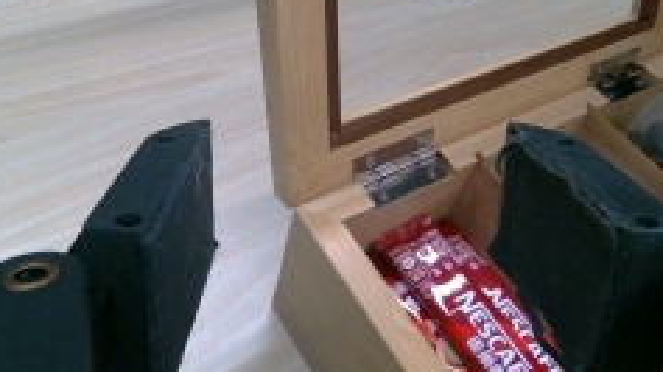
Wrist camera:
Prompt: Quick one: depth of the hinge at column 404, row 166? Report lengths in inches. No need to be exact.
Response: Roughly 9 in.

